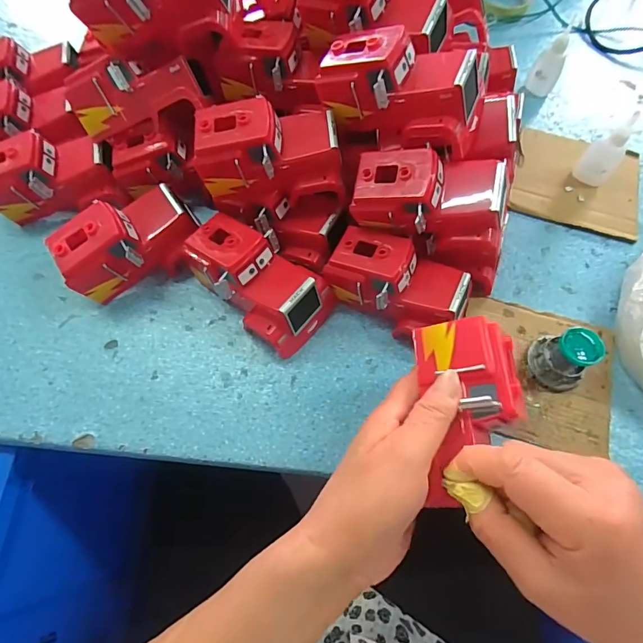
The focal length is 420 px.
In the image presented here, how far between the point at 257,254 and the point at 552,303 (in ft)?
0.915

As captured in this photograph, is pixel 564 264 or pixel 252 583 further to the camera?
pixel 564 264

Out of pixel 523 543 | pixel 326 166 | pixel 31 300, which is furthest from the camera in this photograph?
pixel 31 300

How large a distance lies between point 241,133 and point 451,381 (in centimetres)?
23.5

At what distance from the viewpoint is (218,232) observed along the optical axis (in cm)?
35.2

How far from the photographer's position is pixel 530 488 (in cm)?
19.8

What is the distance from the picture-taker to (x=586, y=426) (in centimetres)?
34.4

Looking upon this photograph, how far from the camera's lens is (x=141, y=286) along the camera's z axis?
39.1 cm

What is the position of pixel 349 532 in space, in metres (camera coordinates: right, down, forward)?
(0.014, 0.108, 0.213)

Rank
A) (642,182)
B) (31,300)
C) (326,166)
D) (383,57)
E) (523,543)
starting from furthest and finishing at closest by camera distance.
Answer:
(642,182)
(31,300)
(326,166)
(383,57)
(523,543)

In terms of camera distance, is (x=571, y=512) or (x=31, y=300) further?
(x=31, y=300)

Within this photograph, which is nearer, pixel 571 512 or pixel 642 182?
pixel 571 512

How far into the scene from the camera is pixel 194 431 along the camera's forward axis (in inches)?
13.24

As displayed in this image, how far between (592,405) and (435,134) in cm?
25.8

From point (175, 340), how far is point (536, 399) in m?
0.314

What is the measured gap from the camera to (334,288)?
36.9 centimetres

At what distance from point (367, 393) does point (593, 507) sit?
0.187 meters

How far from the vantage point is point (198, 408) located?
344mm

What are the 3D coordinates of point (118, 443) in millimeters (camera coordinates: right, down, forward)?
(-160, 96, 330)

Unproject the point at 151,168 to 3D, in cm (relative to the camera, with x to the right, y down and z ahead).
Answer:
(-15.9, -14.3, 39.0)

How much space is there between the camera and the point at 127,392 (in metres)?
0.349

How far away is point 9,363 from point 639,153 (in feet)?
2.254

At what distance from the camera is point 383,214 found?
331 millimetres
